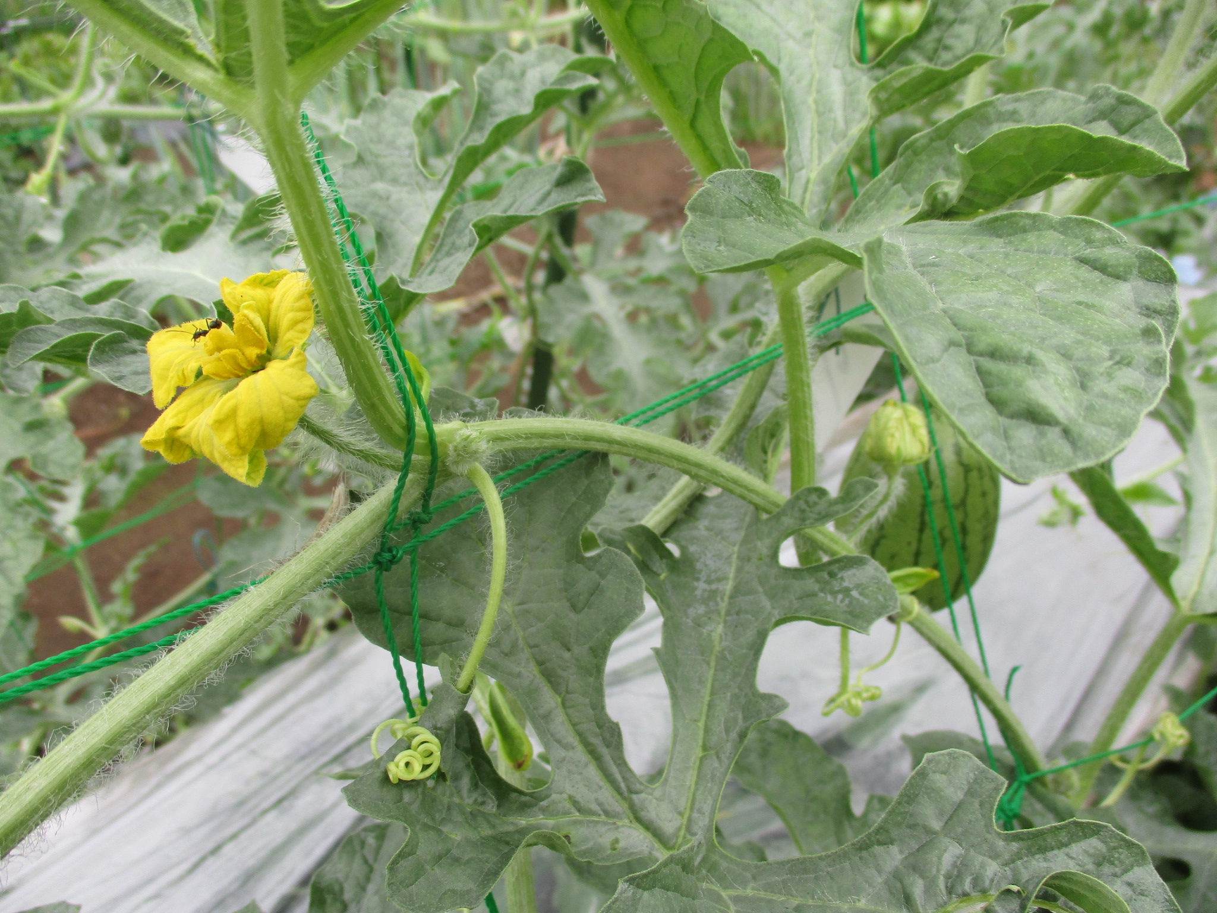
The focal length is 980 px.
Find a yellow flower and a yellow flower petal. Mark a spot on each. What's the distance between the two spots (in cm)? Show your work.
Yellow flower: pixel (235, 376), depth ~ 16.3 cm
Yellow flower petal: pixel (264, 406), depth ~ 15.4 cm
Difference across the image ~ 0.9 cm
Depth difference = 16.3 - 15.4 = 0.9 cm
Straight-line distance = sqrt(difference across the image**2 + depth difference**2) = sqrt(0.9**2 + 0.9**2) = 1.3 cm
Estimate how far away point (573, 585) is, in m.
0.218
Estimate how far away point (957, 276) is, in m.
0.159
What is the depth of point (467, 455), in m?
0.190
